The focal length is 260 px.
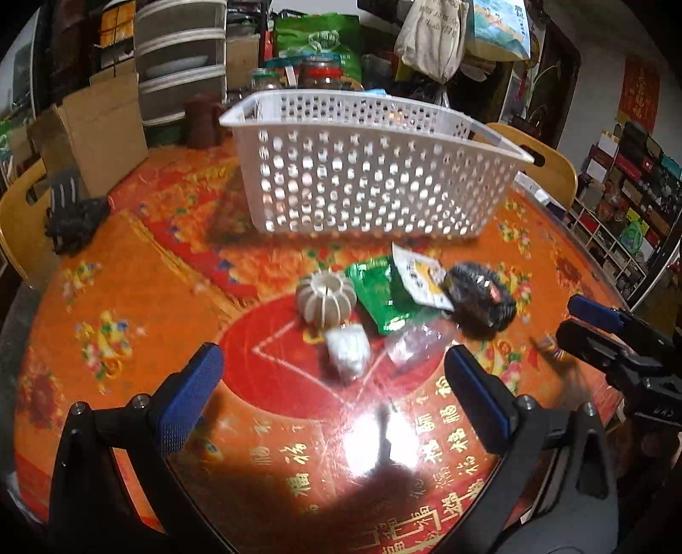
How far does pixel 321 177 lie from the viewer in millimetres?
206

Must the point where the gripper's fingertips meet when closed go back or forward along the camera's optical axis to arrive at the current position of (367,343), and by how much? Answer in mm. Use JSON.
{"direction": "forward", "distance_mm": 38}

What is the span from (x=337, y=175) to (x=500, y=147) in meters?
0.213

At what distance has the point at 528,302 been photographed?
23.0 cm

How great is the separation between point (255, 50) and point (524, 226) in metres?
1.029

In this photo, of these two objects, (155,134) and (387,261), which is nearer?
(387,261)

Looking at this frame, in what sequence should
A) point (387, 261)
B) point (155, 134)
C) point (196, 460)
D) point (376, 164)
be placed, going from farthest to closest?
point (155, 134)
point (387, 261)
point (376, 164)
point (196, 460)

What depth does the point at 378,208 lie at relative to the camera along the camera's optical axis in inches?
9.26

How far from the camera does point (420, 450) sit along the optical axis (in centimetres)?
13.5

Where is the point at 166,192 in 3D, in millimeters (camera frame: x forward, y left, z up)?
(326, 252, 116)

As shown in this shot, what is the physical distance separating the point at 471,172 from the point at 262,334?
0.228 meters

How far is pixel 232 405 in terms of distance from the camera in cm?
14.8

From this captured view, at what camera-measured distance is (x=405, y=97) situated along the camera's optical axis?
981 mm

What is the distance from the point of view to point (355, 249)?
26.4cm

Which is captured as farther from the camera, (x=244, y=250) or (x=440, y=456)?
(x=244, y=250)

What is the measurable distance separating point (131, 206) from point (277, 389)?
34.6 cm

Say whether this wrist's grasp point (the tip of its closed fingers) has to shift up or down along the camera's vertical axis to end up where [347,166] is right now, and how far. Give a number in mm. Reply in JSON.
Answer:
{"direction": "up", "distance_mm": 117}

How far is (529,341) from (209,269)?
12.49 inches

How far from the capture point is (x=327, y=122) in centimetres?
16.7

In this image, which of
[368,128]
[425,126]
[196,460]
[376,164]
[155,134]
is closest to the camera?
[196,460]

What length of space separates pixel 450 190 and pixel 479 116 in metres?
1.059

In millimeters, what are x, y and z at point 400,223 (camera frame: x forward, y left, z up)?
(257, -68, 47)

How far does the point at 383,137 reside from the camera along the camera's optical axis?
0.180m

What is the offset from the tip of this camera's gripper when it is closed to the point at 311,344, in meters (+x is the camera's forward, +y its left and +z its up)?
(0.058, 0.016, -0.021)

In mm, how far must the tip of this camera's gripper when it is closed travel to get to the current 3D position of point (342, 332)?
40

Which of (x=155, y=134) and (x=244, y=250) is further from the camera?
(x=155, y=134)

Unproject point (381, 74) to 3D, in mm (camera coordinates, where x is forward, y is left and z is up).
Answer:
(974, -225, 918)
